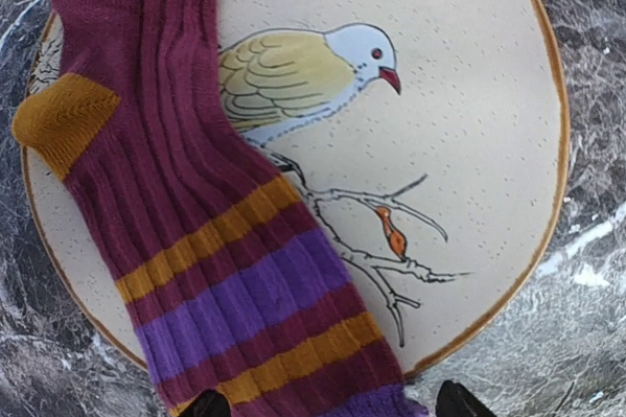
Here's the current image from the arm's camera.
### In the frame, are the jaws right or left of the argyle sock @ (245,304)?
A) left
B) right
B

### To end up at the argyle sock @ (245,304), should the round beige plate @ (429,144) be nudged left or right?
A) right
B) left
B

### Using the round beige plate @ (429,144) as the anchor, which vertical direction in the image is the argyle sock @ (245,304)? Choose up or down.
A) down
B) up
A

